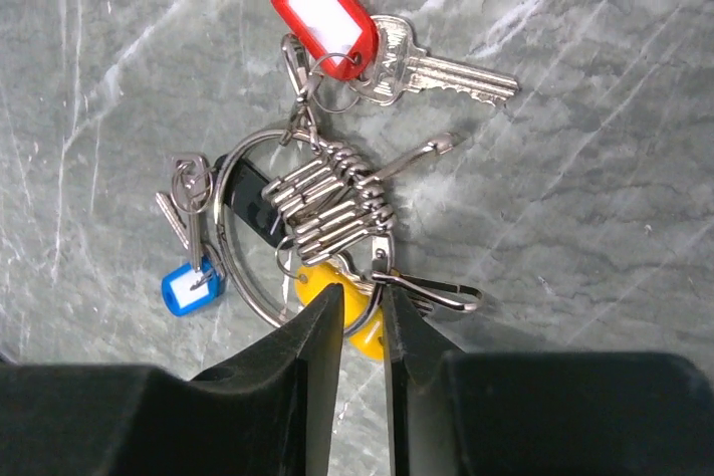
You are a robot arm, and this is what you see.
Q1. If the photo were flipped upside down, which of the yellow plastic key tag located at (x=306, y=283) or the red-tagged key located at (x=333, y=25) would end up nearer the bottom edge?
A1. the red-tagged key

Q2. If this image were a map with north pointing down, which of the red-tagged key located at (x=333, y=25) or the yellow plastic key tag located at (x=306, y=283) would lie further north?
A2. the yellow plastic key tag

